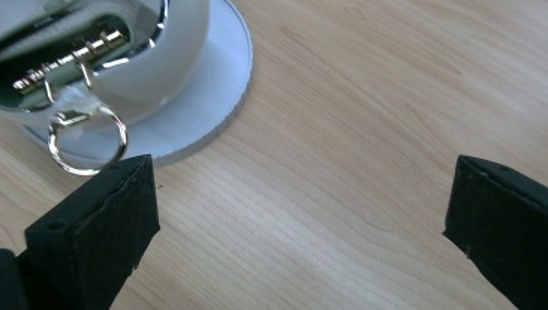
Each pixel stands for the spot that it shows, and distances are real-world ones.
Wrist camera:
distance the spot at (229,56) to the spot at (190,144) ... 7 centimeters
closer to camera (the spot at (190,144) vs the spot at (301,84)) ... the spot at (190,144)
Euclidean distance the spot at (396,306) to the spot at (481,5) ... 28 centimeters
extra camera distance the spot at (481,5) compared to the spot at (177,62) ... 15 centimeters
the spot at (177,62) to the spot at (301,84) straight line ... 11 centimeters
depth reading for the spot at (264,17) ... 26 centimeters
